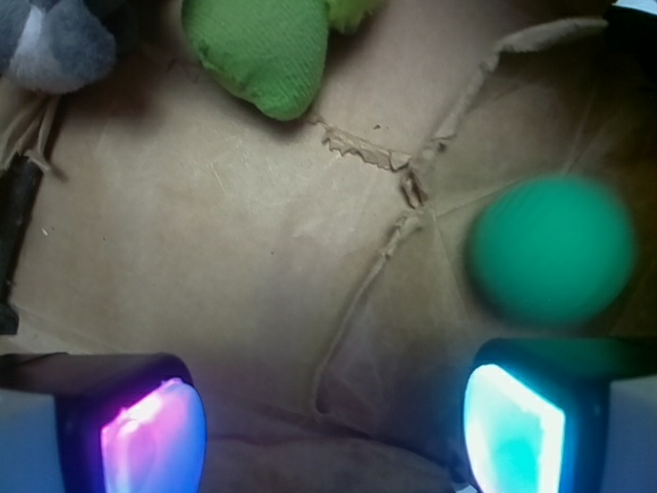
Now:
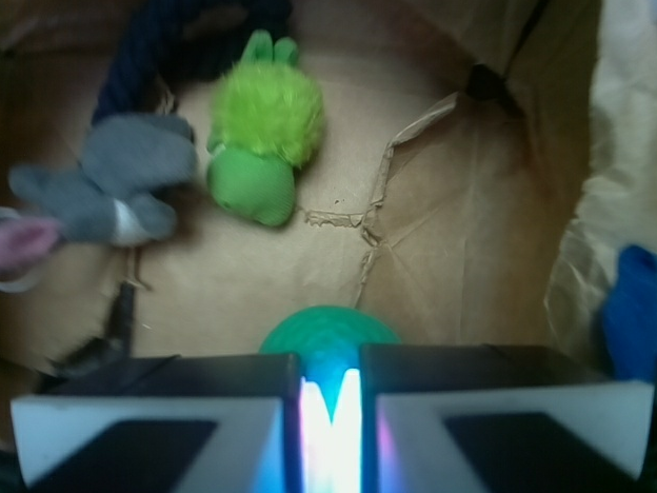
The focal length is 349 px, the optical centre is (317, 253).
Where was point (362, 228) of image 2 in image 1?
[407, 173]
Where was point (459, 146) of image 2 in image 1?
[568, 103]
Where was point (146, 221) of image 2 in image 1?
[61, 44]
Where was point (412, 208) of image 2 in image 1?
[482, 168]
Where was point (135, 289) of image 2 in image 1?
[42, 173]
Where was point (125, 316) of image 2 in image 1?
[18, 209]
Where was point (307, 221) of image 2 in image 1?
[326, 143]
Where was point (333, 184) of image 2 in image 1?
[378, 99]
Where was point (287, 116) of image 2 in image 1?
out of view
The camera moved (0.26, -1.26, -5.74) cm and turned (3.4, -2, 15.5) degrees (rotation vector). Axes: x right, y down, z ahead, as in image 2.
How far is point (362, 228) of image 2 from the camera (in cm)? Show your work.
Match in image 1: (407, 173)
Lens distortion: small
With the camera's turn undone = (407, 173) rotated by (-3.4, 2, -15.5) degrees = (397, 171)
Parallax in y = 171 - 228 = -57 px
Pixels from centre = 171 - 253 = -82 px
Depth = (focal length * move down - pixels from centre * move ahead) / parallax = (349 * (-1.26) - (-82) * (-5.74)) / (-57) = (-439.74 - 470.68) / (-57) = -910.42 / (-57) = 16.0 cm
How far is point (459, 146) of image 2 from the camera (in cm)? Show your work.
Match in image 1: (568, 103)
Lens distortion: too large to triangulate
Depth by eye ~ 16.6 cm
